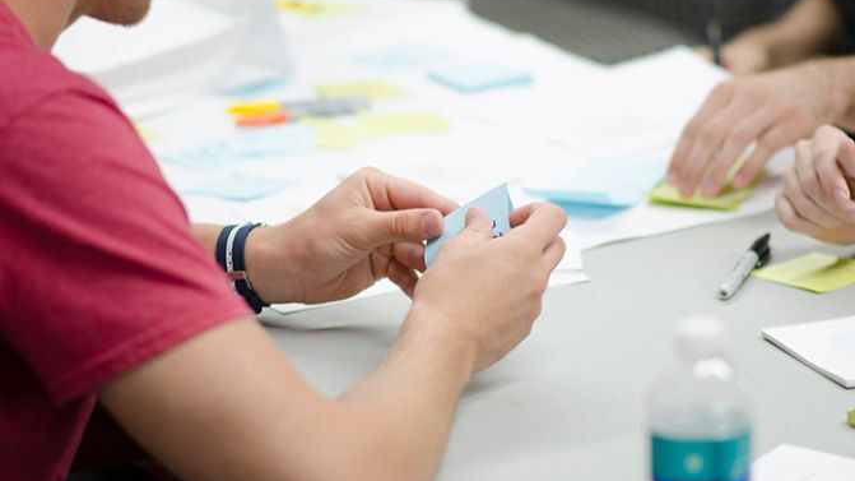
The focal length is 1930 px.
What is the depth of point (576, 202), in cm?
163.5
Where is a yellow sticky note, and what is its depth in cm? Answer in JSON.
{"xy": [819, 272], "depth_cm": 148.4}
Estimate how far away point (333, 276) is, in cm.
142.2
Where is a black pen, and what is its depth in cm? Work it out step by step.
Position in the image: (746, 267)
Opposite edges: (720, 297), (768, 234)
Size in the image = √((768 - 720)² + (297 - 234)²) = 79 px
True size ≈ 6.1 cm
Distance = focal length × true size / size in the image = 1930 × 6.1 / 79 = 149.0 cm
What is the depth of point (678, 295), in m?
1.456
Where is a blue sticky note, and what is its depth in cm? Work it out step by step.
Position in the image: (607, 183)
Opposite edges: (525, 190), (663, 174)
Size in the image = √((663 - 525)² + (190 - 174)²) = 139 px
True size ≈ 11.9 cm
Distance = focal length × true size / size in the image = 1930 × 11.9 / 139 = 165.2 cm
